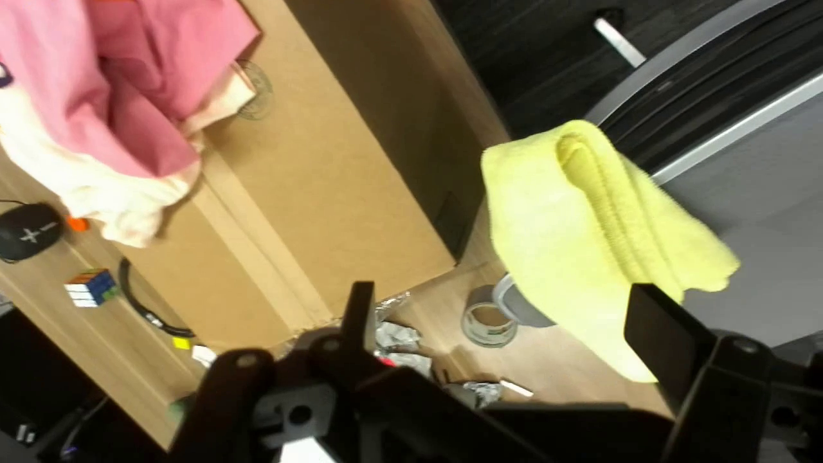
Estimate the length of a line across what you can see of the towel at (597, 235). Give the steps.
Actual size ≈ 10.4 cm
Edge pixels: (535, 305), (649, 178)
Size in the image = √((649 - 535)² + (305 - 178)²) = 171 px
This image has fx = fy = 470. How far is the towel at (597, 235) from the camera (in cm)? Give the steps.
Depth = focal length × actual size / size in the image = 470 × 10.4 / 171 = 28.6 cm
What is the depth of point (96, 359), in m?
1.180
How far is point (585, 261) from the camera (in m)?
0.279
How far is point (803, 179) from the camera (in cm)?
26.5
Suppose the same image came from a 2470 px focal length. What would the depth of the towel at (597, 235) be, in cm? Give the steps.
Depth = focal length × actual size / size in the image = 2470 × 10.4 / 171 = 150.2 cm
